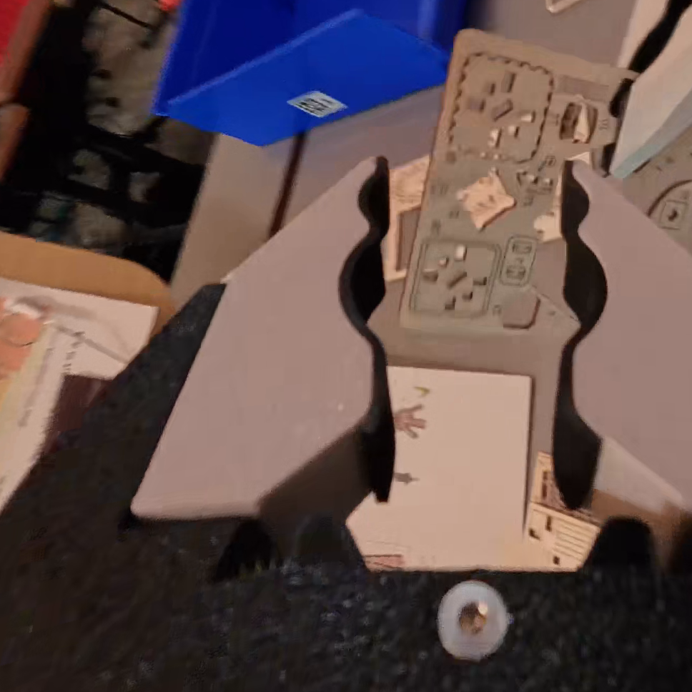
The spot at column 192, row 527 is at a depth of 7.1 centimeters.
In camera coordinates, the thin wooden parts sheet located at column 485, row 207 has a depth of 16.3 centimeters.
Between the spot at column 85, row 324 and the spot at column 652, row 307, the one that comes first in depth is the spot at column 652, row 307.
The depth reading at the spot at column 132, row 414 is 8.4 centimeters.
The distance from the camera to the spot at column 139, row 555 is 7.0 centimeters.
